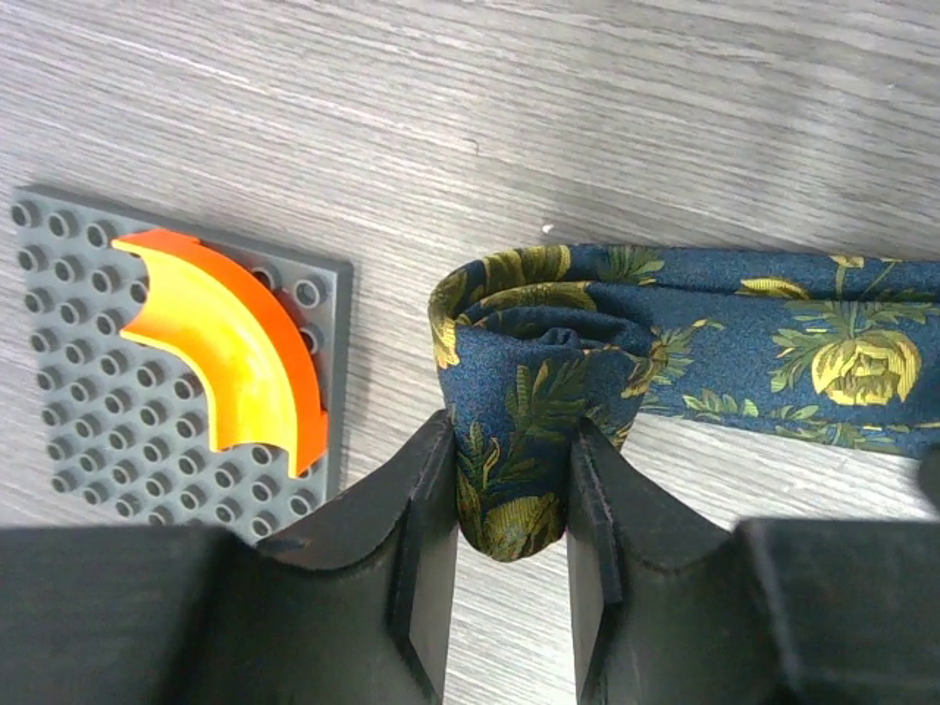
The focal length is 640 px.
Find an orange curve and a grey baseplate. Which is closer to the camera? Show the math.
Orange curve: at (215, 319), depth ~ 19.0 cm
Grey baseplate: at (124, 414), depth ~ 23.7 cm
Compare the depths: 19.0 < 23.7
Answer: orange curve
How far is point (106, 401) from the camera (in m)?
0.234
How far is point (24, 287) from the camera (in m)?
0.229
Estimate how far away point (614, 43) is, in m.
0.158
